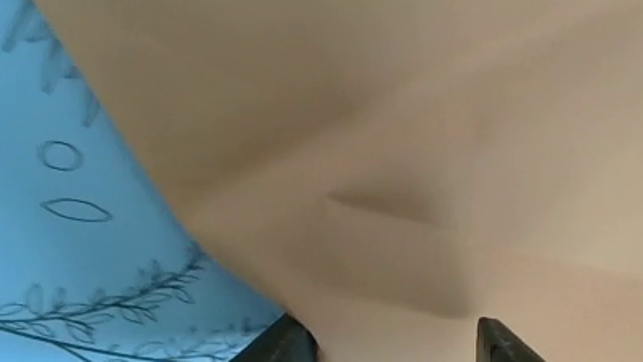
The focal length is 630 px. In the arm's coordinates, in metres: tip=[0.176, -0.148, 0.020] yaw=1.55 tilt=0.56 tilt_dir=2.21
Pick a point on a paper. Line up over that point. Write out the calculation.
Paper: at (436, 94)
Spot straight below the gripper: (375, 303)
Gap right in the image: about 0.015 m
Gap up in the image: about 0.051 m
Image right, in the arm's axes = (cos(yaw), sin(yaw)) = (cos(1.55), sin(1.55)) = (0.021, 1.000)
Image up, in the arm's axes = (-sin(yaw), cos(yaw)) = (-1.000, 0.021)
Move = gap right * image right + gap up * image up = 0.015 * (0.021, 1.000) + 0.051 * (-1.000, 0.021) = (-0.051, 0.016) m
Goal = tip + move = (0.176, -0.148) + (-0.051, 0.016) = (0.125, -0.132) m
Distance to move = sqrt((-0.051)^2 + 0.016^2) = 0.053 m
Already lined up (within 0.02 m)? 0.053 >= 0.02, so no
